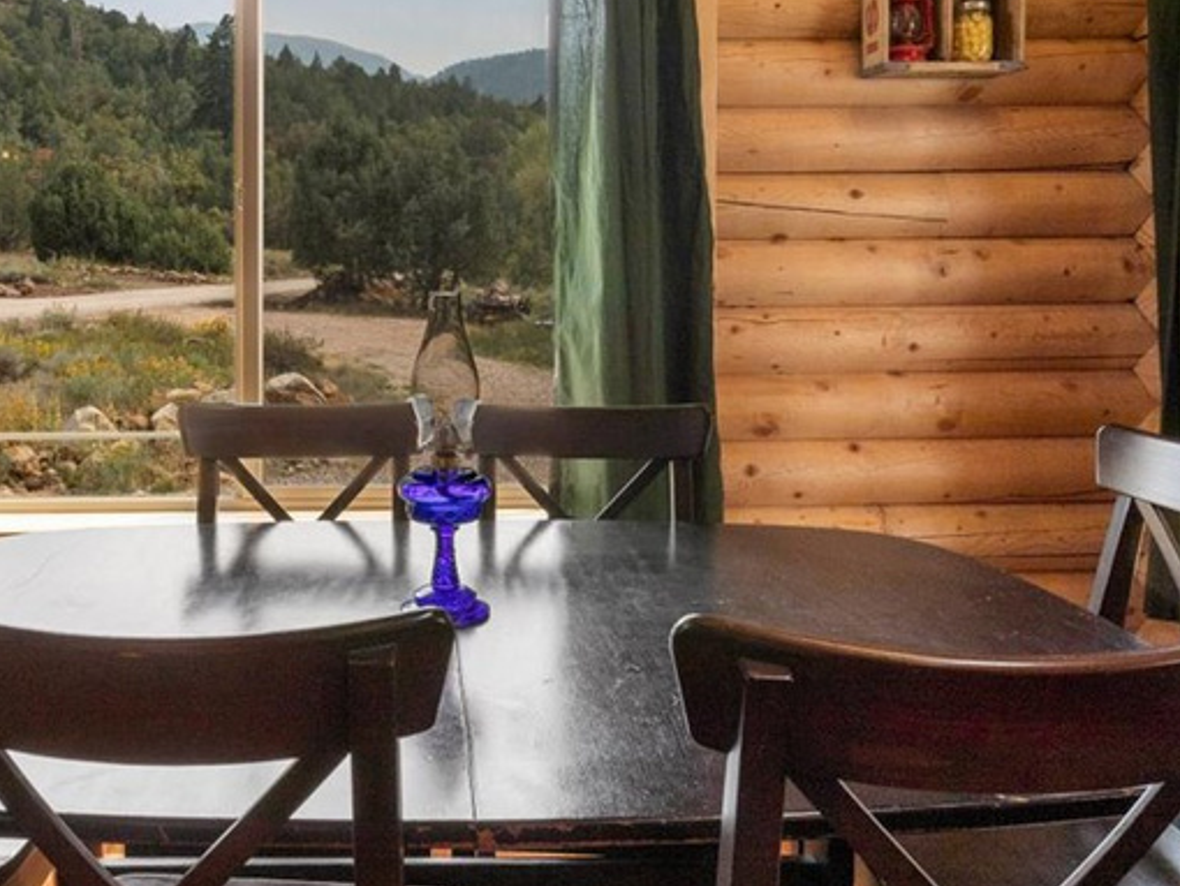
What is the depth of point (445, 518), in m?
1.590
